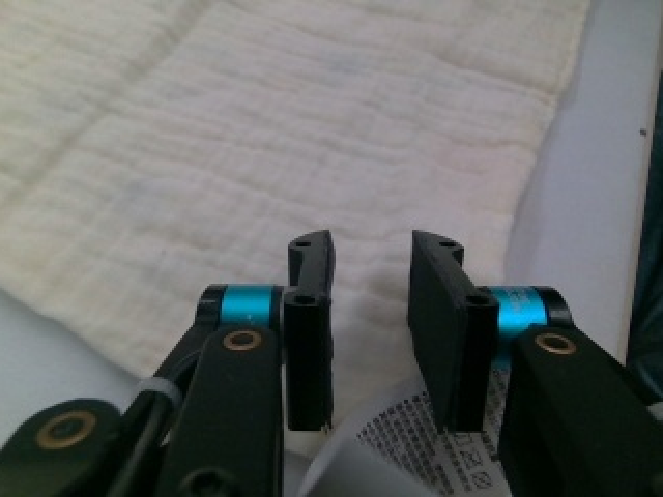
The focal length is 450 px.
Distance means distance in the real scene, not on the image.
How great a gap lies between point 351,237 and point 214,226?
0.041 m

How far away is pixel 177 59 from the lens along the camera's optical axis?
16.8 centimetres

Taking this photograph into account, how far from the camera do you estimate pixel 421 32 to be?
7.21 inches

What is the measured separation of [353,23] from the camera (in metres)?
0.183

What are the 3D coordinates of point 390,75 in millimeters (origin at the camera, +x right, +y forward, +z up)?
(22, 170, 65)

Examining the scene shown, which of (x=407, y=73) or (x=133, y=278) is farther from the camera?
(x=407, y=73)

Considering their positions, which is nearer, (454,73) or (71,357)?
(71,357)

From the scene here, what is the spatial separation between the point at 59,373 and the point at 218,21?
0.142 meters

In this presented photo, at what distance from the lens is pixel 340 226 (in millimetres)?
136

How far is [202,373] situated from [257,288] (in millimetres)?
24

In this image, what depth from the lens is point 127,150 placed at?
0.146m

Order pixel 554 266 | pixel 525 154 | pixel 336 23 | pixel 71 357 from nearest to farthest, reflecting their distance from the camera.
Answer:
pixel 71 357 → pixel 554 266 → pixel 525 154 → pixel 336 23

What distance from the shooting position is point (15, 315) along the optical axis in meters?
0.118

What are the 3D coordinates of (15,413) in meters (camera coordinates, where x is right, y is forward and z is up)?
(-0.076, 0.106, -0.039)

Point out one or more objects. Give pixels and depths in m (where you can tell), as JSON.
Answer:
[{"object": "cloth", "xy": [303, 135], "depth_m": 0.153}, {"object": "white printed label", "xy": [390, 444]}]

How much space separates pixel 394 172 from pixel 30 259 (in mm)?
112

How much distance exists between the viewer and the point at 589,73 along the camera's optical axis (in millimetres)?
177

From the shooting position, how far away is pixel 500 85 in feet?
0.558
